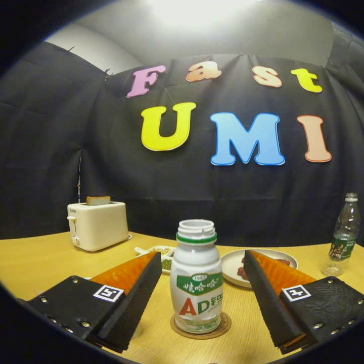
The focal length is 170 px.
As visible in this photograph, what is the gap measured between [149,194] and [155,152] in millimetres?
237

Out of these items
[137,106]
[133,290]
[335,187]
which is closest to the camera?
[133,290]

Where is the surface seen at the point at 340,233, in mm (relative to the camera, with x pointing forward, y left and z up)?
(205, -320, -118)

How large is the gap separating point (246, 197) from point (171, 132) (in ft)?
1.655

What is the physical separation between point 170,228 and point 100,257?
1.325 feet

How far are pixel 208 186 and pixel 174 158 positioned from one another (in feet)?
0.718

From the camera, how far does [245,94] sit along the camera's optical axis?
0.689 metres

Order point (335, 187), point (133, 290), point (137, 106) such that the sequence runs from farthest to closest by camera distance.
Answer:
point (137, 106) → point (335, 187) → point (133, 290)

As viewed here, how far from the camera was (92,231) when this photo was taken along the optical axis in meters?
0.430

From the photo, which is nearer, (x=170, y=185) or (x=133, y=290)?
(x=133, y=290)

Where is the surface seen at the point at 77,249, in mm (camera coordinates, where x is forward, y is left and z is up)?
(413, 347, -238)

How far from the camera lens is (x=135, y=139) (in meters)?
0.859

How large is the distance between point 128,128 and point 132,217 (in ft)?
1.871

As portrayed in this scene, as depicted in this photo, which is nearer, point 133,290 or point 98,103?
point 133,290

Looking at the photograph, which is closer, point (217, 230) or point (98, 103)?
point (217, 230)

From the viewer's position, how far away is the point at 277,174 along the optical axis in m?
0.613

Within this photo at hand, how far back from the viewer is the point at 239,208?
65.3 cm

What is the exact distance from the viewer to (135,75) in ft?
3.157

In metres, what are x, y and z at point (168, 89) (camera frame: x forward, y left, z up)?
(0.845, 0.104, 0.634)

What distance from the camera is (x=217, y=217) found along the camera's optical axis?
67.8cm

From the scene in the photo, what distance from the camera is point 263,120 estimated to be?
25.49 inches

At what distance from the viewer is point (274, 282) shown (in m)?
0.077

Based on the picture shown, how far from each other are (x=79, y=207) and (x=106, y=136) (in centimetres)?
67.7
